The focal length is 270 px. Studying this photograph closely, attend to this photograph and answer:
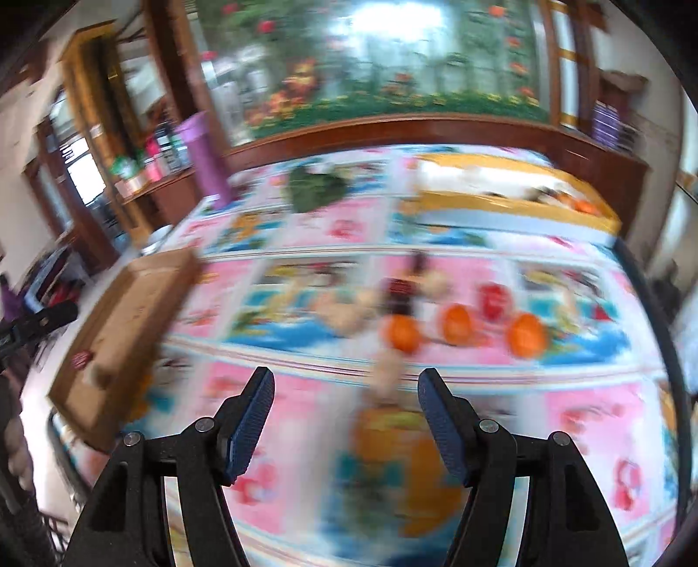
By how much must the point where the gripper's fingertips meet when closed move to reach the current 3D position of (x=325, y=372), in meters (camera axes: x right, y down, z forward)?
(-0.017, 0.020, 0.080)

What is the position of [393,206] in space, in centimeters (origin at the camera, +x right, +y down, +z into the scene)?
(7.0, -13.7, 36.5)

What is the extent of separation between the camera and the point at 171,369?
0.784 feet

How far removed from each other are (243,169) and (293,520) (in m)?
1.596

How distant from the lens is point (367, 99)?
101.7 centimetres

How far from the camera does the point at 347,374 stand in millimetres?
203

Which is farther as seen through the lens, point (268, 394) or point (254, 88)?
point (254, 88)

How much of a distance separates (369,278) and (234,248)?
0.742 feet

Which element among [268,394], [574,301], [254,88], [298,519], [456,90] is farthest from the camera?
[254,88]

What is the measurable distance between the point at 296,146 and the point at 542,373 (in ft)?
4.532

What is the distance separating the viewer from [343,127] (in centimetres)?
107.0

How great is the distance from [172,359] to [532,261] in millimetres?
413

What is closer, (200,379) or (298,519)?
(298,519)

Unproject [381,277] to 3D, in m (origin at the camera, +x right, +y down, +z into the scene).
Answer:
(0.037, -0.024, 0.268)

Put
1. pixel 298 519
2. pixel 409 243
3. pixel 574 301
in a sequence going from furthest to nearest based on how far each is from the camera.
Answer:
pixel 409 243, pixel 574 301, pixel 298 519

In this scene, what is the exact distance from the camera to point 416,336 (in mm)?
188

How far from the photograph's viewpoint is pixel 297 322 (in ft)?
0.823

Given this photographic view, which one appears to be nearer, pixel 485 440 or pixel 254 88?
pixel 485 440

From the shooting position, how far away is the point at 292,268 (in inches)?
12.16

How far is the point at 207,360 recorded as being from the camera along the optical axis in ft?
0.783

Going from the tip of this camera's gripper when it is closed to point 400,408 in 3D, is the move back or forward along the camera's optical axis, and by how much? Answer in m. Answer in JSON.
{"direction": "forward", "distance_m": 0.046}

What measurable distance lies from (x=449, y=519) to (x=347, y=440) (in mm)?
90

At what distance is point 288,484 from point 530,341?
20.0cm

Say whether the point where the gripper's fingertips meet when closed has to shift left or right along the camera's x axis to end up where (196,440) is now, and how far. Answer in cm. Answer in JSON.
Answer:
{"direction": "left", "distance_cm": 4.6}

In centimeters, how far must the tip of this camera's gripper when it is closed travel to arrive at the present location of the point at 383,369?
5.0

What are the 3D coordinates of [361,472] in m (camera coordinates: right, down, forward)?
(0.011, 0.112, 0.149)

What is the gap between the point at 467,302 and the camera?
0.225 meters
